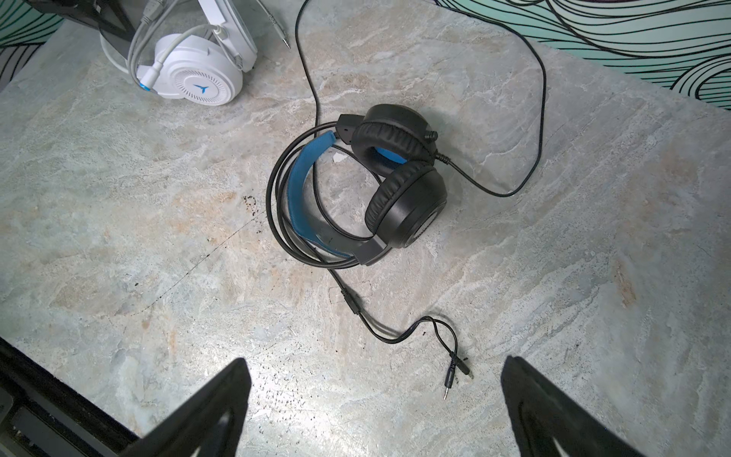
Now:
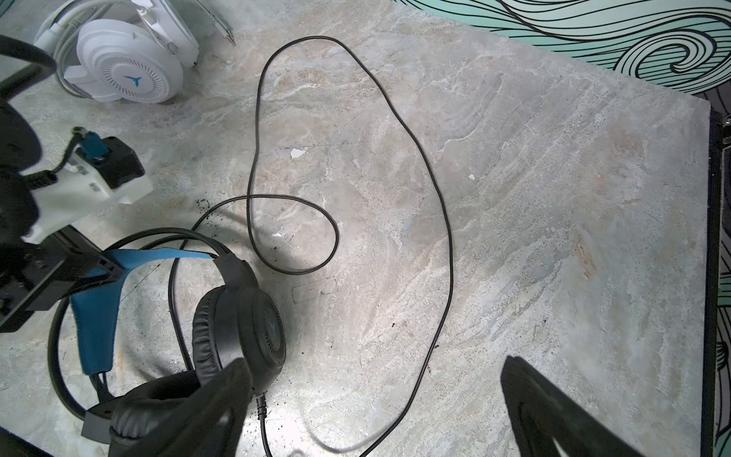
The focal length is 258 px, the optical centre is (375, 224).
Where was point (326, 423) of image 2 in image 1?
[356, 419]
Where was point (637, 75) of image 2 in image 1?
[698, 96]
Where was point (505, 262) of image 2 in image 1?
[540, 282]
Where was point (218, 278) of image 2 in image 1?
[261, 272]
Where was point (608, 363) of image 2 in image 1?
[641, 394]
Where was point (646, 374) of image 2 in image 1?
[681, 411]
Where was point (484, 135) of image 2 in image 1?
[527, 151]
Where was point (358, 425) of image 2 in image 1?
[385, 425]
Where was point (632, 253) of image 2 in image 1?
[676, 285]
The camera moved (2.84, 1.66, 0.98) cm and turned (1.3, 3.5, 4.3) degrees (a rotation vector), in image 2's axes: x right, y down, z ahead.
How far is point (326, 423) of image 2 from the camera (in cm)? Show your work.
In image 1: (356, 419)
Lens distortion: small, but non-square pixels can throw off triangulation
Estimated depth ≈ 28.1 cm
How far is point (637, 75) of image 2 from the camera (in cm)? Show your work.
In image 1: (698, 96)
Lens distortion: small, but non-square pixels can throw off triangulation
Estimated depth ≈ 41.6 cm
